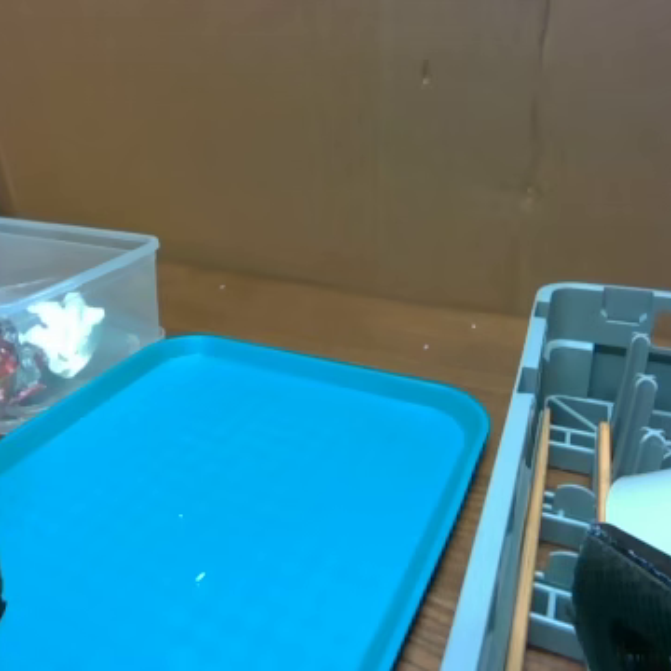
(1) Which direction and how far sideways to align the fingertips with the teal tray located at x=217, y=506?
Solution: left: 1.7 inches
(2) Looking down the gripper's axis, how far ahead of the tips is the teal tray located at x=217, y=506?
Solution: 8.9 inches
